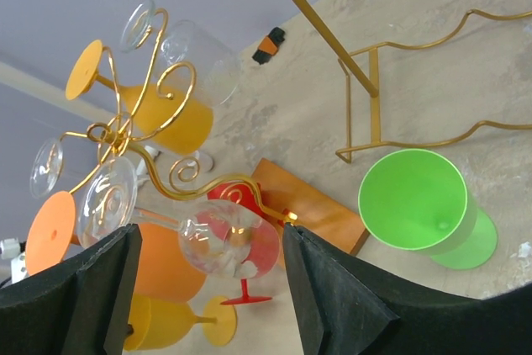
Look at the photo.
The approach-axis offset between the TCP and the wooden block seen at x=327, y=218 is 19.6 centimetres.
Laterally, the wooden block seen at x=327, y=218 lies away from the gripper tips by 15.1 centimetres right.
